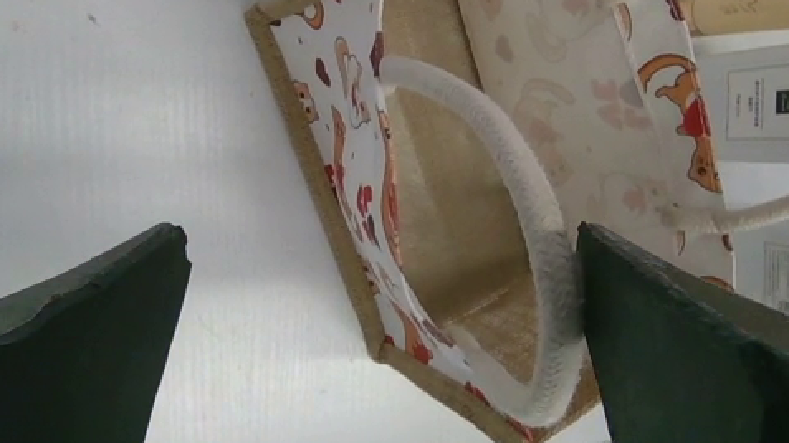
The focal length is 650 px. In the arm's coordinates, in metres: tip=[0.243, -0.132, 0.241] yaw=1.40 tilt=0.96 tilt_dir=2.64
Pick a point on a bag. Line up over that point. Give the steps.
Bag: at (449, 187)
Where the gripper would land: (215, 192)
Error right in the picture: about 0.142 m
Error up in the picture: about 0.002 m
Picture right, in the arm's axes = (cos(yaw), sin(yaw)) = (cos(1.40), sin(1.40)) = (0.170, 0.985)
Picture up, in the arm's axes = (-sin(yaw), cos(yaw)) = (-0.985, 0.170)
Move = error right * picture right + error up * picture up = 0.142 * (0.170, 0.985) + 0.002 * (-0.985, 0.170) = (0.022, 0.140) m
Goal = tip + move = (0.243, -0.132) + (0.022, 0.140) = (0.265, 0.008) m
Length of the move = sqrt(0.022^2 + 0.140^2) = 0.142 m
Lined up before moving (within 0.02 m)? 0.142 >= 0.02, so no
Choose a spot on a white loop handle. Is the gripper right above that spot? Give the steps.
White loop handle: at (536, 402)
Where the gripper would land: (215, 192)
Error right in the picture: about 0.042 m
Error up in the picture: about -0.043 m
Picture right, in the arm's axes = (cos(yaw), sin(yaw)) = (cos(1.40), sin(1.40)) = (0.170, 0.985)
Picture up, in the arm's axes = (-sin(yaw), cos(yaw)) = (-0.985, 0.170)
Move = error right * picture right + error up * picture up = 0.042 * (0.170, 0.985) + (-0.043) * (-0.985, 0.170) = (0.049, 0.034) m
Goal = tip + move = (0.243, -0.132) + (0.049, 0.034) = (0.292, -0.098) m
Length of the move = sqrt(0.049^2 + 0.034^2) = 0.060 m
Lined up (within 0.02 m)? 0.060 >= 0.02, so no
